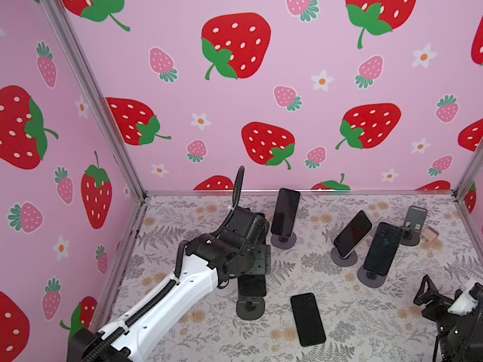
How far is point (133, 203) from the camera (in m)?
1.250
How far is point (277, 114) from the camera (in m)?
1.029
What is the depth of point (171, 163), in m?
1.171
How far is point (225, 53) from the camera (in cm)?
88.8
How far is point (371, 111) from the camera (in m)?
1.028
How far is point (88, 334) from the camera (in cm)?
43.7
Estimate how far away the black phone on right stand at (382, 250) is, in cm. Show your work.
True size ≈ 15.2 cm
Opposite edges: (374, 275), (391, 224)
Apparent size = √((391 − 374)² + (275 − 224)²) = 54 px
Focal length ≈ 340 px
Distance from the camera = focal length × true size ÷ apparent size = 340 × 15.2 ÷ 54 = 95.7 cm
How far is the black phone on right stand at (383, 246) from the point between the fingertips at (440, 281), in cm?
17.1
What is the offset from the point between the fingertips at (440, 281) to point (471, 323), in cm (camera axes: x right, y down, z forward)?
-2.8, 5.0, -18.5
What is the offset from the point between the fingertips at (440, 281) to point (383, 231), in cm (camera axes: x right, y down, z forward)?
-11.5, -12.3, 9.5
